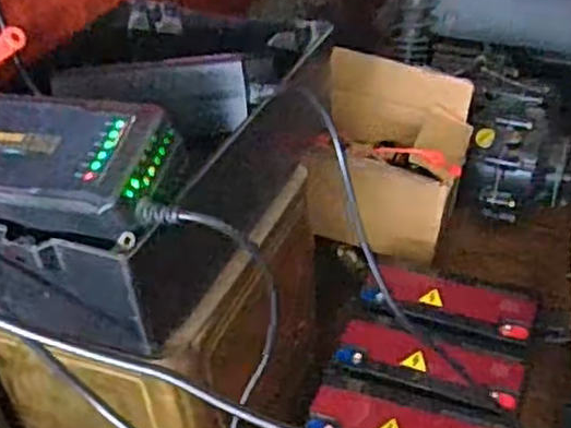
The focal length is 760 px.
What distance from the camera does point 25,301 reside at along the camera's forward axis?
19.38 inches

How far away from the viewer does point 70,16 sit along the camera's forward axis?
682mm

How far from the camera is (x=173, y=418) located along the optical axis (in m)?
0.536

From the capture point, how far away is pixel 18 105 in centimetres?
48.8

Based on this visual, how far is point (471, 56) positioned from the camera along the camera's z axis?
0.927 m

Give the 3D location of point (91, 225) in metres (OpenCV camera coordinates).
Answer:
(-0.107, 0.007, 0.432)

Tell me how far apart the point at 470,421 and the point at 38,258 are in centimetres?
37.8

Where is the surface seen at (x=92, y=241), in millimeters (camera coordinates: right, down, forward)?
(-109, 16, 443)

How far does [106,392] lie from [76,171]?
0.171m

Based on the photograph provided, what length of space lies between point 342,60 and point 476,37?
18.0cm

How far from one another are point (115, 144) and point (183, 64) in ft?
0.425

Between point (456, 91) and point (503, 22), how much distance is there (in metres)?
0.150

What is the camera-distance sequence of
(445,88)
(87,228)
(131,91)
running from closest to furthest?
(87,228) < (131,91) < (445,88)

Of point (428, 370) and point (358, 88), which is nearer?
point (428, 370)

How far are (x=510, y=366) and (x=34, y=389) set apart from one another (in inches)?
15.39

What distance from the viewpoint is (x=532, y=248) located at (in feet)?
3.006

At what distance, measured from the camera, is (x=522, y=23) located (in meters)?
0.885

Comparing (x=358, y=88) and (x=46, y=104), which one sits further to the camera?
(x=358, y=88)

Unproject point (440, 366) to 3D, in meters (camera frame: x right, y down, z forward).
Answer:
(0.139, 0.137, 0.668)

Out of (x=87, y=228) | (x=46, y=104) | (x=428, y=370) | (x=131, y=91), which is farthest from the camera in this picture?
(x=428, y=370)

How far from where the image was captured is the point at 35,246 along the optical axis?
45.1 cm

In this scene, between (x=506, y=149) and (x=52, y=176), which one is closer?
(x=52, y=176)

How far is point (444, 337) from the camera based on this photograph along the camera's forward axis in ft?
2.291
